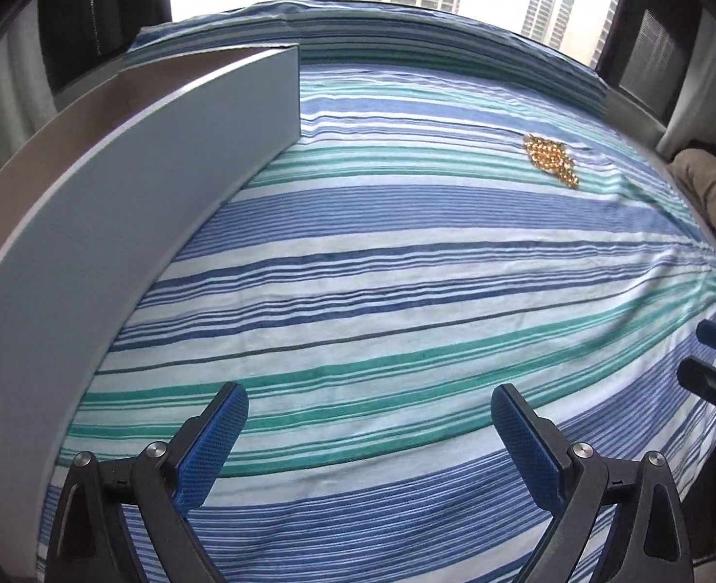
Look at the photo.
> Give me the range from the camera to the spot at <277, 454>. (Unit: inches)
That's 4.8 in.
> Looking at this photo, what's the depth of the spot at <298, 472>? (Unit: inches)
4.6 in or so.
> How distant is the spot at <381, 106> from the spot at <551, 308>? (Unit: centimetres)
Somewhere around 30.6 cm.
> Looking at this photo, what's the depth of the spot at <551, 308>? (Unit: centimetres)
Depth: 17.7 cm.
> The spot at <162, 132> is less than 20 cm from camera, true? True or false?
True.
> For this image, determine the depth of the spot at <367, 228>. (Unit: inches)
Maybe 8.0 in.
